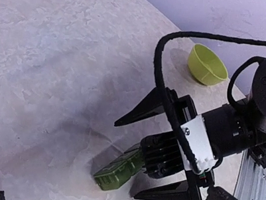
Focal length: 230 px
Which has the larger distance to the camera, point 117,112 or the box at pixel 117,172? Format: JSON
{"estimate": "point 117,112"}

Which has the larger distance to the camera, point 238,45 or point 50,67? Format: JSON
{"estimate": "point 238,45"}

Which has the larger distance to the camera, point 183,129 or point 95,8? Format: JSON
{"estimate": "point 95,8"}

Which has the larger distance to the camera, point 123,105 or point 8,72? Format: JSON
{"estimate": "point 123,105"}

